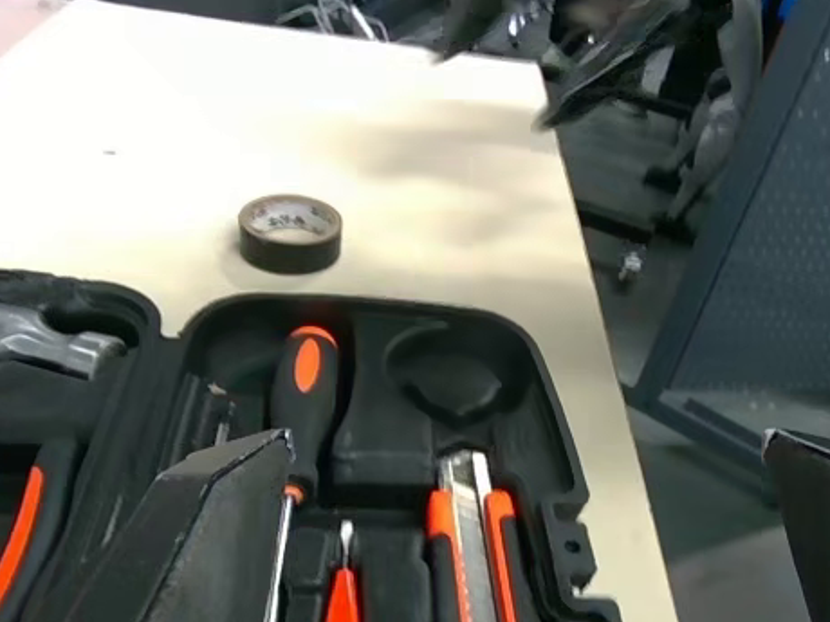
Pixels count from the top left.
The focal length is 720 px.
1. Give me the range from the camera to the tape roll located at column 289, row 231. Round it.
~37 centimetres
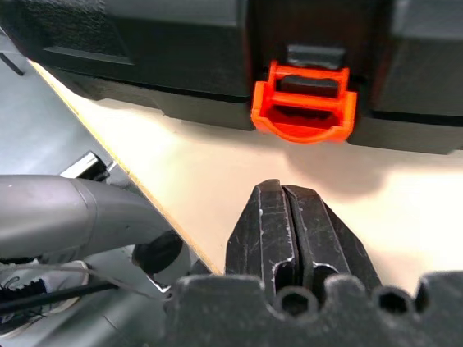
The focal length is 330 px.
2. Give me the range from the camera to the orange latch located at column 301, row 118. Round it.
~9 centimetres
